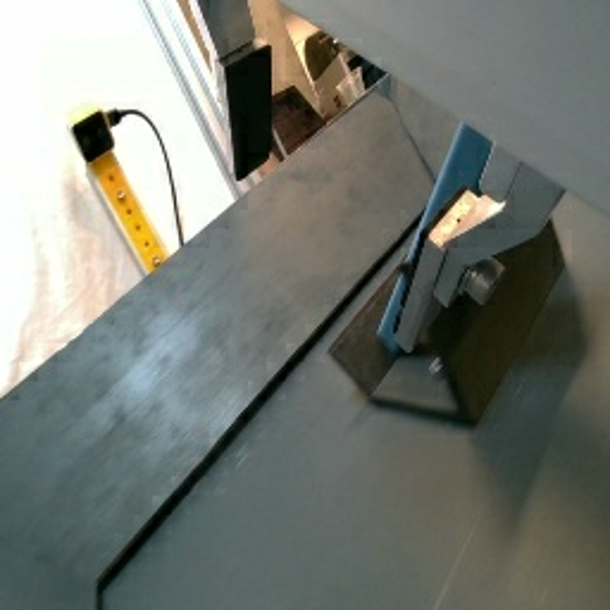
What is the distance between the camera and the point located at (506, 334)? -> 20.7 cm
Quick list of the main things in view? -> grey metal surface, angled bracket on a dark base, blue strip, yellow strip, black block with cable
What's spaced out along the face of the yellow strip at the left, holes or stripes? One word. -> Holes
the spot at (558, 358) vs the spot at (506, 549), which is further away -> the spot at (558, 358)
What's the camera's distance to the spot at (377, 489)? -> 20.1 cm
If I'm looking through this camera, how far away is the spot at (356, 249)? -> 46.8 cm
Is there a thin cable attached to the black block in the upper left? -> Yes, a black cable
